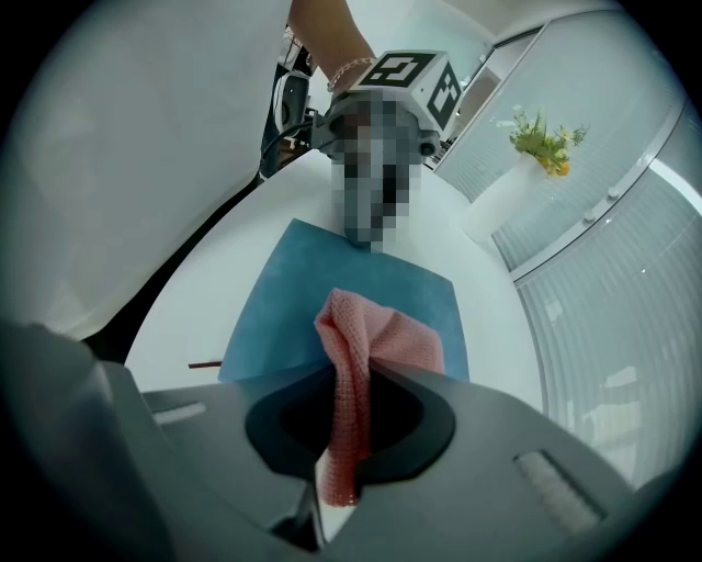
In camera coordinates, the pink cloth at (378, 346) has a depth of 10.8 centimetres.
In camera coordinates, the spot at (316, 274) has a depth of 13.6 centimetres.
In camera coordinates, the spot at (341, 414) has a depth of 8.6 centimetres.
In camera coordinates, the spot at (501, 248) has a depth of 43.4 centimetres.
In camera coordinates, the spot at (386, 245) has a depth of 20.1 centimetres.
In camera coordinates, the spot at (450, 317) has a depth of 16.7 centimetres.
